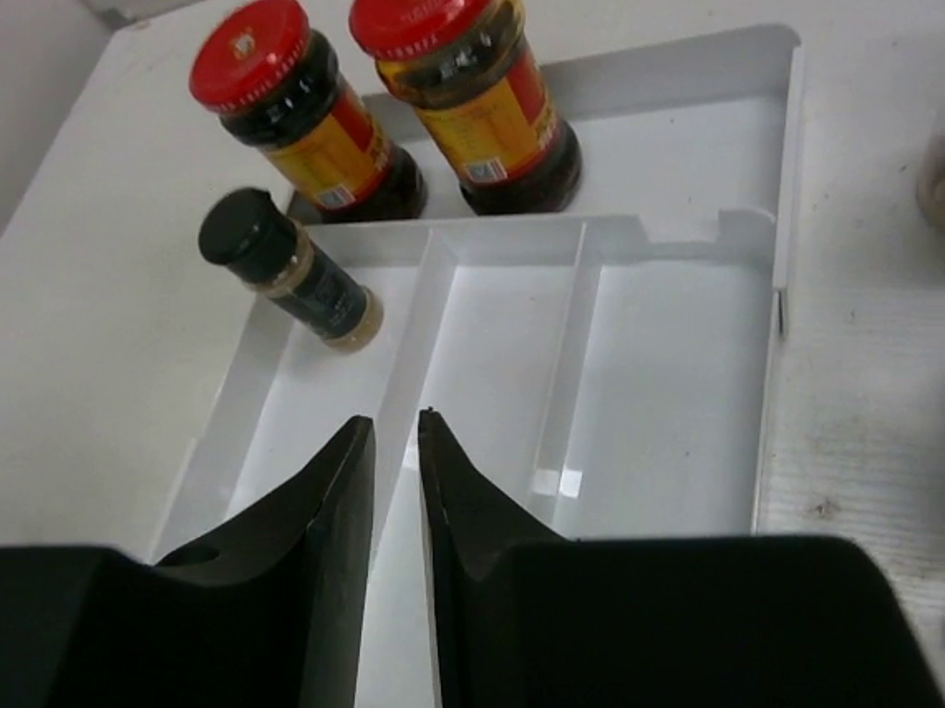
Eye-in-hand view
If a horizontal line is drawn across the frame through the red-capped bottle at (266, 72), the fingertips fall below it.
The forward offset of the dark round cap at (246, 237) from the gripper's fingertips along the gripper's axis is 13.6 cm.
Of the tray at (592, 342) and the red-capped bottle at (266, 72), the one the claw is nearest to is the tray.
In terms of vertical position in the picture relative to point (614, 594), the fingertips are further up.
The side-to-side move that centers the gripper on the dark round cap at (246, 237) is 6.8 cm to the left.
